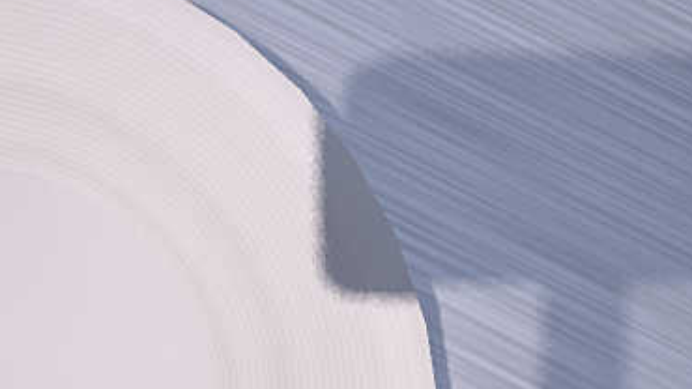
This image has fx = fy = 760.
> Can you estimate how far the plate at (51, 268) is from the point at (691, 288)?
~124 millimetres
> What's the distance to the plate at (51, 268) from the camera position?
~140 millimetres
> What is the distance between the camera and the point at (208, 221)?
~139 millimetres
